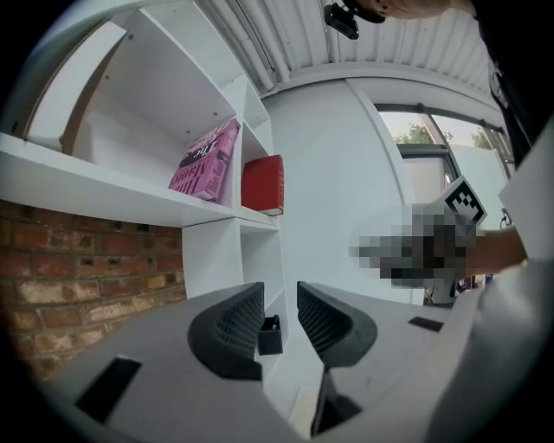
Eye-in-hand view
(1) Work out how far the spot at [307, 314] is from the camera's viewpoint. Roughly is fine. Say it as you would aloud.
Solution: Four inches.
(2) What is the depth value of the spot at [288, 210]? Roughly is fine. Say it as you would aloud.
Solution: Thirty-four inches.
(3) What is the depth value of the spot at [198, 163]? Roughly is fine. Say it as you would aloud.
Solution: Nine inches.
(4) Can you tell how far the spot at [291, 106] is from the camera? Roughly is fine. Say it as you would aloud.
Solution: Forty inches.
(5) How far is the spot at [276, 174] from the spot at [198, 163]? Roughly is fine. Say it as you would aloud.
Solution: Twelve inches.
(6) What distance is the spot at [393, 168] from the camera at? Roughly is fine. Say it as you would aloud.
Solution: Twenty-seven inches.
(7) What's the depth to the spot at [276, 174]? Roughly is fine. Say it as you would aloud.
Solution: Nineteen inches.
